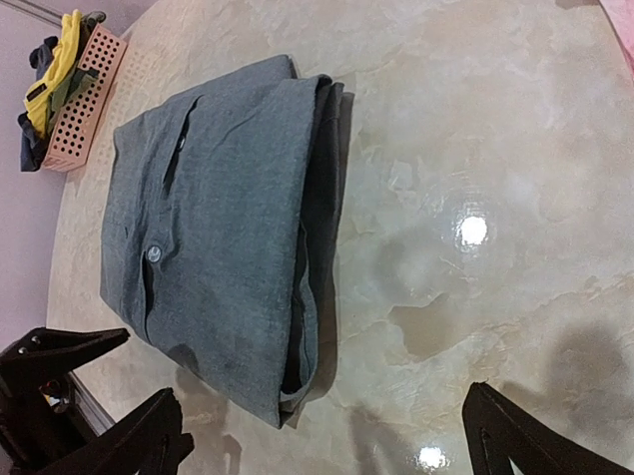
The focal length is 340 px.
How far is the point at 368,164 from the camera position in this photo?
0.612 ft

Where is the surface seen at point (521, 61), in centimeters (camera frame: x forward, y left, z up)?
(14.2, -10.9, 9.4)

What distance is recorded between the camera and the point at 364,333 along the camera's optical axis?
6.73 inches

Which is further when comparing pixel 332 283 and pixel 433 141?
pixel 332 283

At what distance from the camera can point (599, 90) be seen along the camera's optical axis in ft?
0.383

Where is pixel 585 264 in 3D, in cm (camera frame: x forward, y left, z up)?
(11.6, -11.6, -1.2)

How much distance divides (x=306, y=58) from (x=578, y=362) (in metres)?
0.254

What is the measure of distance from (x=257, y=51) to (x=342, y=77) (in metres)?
0.111

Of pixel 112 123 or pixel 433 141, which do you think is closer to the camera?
pixel 433 141

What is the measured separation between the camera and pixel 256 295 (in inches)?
6.88

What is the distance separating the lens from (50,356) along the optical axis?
0.131 m

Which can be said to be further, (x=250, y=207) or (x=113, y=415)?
(x=113, y=415)

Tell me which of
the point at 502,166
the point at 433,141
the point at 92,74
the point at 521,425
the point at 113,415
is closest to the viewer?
the point at 521,425

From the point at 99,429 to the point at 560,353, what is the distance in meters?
0.514

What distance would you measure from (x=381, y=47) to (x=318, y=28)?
6.7 centimetres

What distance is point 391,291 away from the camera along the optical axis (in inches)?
6.56

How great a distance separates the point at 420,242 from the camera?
0.533 feet

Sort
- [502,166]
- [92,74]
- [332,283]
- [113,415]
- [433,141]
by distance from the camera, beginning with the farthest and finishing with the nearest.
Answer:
[92,74]
[113,415]
[332,283]
[433,141]
[502,166]

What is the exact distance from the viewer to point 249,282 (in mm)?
179

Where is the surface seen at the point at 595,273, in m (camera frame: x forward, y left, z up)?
(0.112, -0.120, -0.016)

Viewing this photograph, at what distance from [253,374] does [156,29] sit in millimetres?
567

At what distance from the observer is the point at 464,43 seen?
162mm
